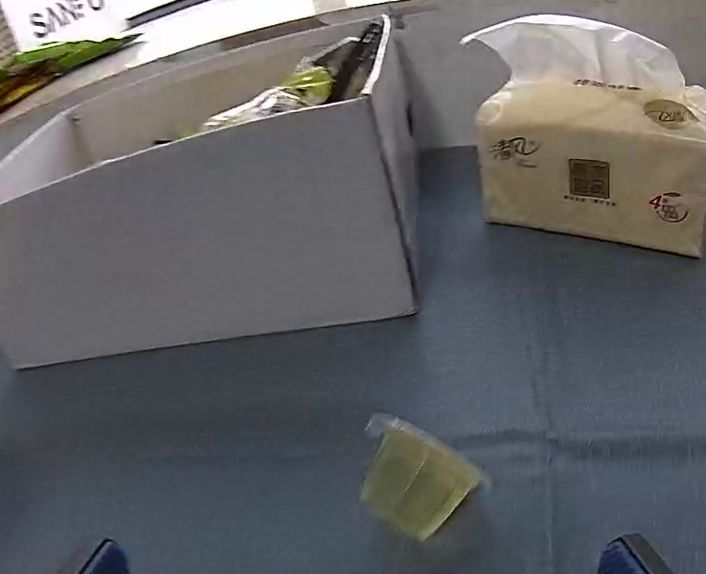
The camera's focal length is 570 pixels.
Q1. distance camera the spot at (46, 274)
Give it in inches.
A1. ~11.7 in

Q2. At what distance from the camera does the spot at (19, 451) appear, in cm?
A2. ~28.3 cm

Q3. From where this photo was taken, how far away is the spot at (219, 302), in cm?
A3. ~29.9 cm

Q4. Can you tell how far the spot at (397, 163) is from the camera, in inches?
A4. ~11.0 in

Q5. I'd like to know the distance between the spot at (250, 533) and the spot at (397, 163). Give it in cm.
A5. ~18.6 cm

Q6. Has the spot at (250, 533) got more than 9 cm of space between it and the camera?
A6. yes

